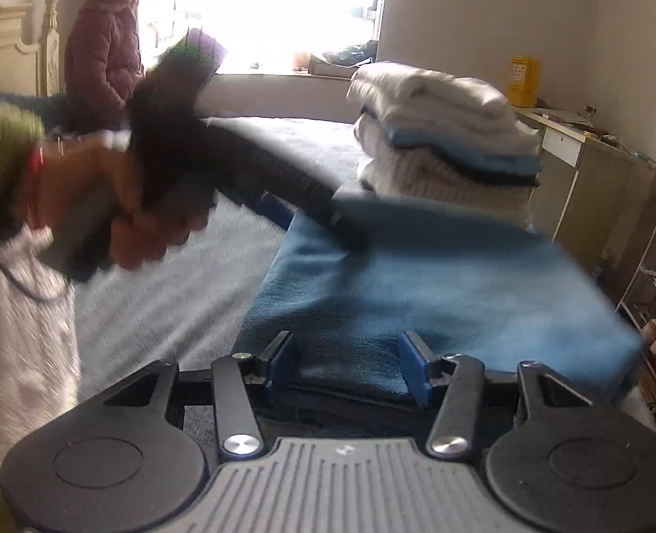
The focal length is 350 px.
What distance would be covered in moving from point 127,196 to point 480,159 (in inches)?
14.36

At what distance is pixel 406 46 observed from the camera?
1.555m

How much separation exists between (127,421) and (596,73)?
2314mm

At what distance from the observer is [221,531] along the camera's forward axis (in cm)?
3.7

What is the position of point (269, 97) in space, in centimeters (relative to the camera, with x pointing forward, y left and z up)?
(168.3, 31.6, 88.0)

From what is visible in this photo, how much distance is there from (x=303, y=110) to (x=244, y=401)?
1831 mm

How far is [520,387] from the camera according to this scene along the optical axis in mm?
76

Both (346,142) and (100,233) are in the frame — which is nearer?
(100,233)

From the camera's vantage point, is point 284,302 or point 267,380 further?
point 284,302

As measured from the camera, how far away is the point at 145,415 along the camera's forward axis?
0.209ft

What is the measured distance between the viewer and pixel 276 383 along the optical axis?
100mm

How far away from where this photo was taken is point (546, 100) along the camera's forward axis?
161.3 centimetres

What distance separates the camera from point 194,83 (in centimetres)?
16.4

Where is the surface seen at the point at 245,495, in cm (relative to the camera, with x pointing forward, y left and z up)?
(4.5, 1.3, -3.5)

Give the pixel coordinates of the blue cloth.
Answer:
(434, 290)

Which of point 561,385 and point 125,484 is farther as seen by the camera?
point 561,385

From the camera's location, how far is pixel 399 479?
1.92 inches

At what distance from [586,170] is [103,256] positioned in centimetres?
144.1
